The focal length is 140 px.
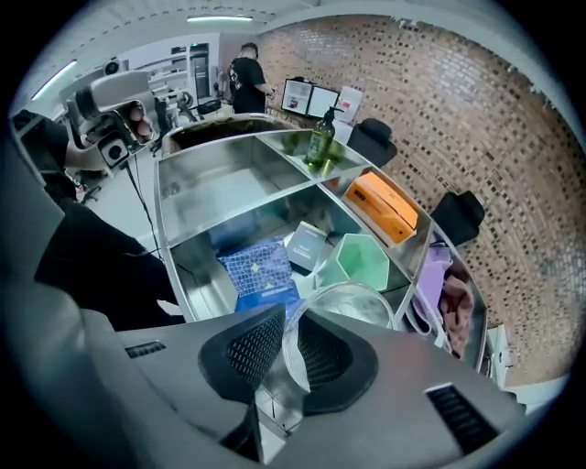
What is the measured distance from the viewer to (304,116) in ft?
7.371

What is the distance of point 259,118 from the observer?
1.735 feet

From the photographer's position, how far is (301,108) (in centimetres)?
223.2

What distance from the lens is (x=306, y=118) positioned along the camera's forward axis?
2.214m

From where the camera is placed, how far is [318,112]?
6.957 feet

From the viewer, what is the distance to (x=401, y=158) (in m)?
1.649

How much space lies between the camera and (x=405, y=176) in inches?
67.69

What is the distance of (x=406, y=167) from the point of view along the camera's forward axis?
5.427ft

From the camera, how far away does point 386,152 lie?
126.6cm

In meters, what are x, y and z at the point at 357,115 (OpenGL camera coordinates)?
(1.256, 2.116, -1.821)
